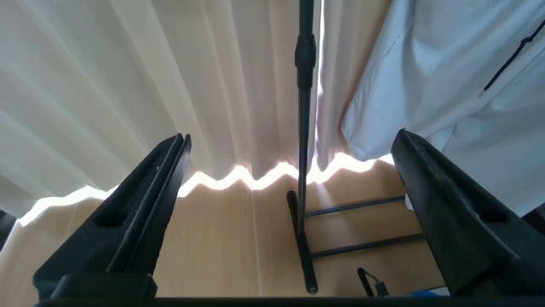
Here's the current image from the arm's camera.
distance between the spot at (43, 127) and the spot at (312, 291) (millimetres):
1021
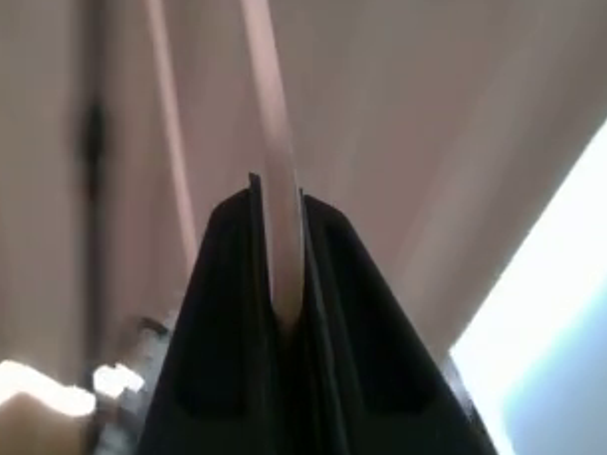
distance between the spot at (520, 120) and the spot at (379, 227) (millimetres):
260
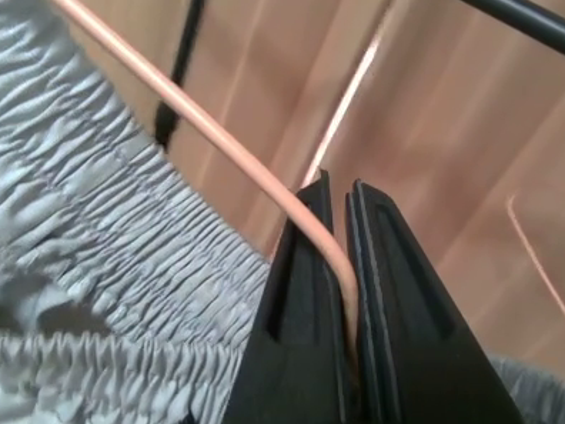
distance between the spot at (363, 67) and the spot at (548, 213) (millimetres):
331
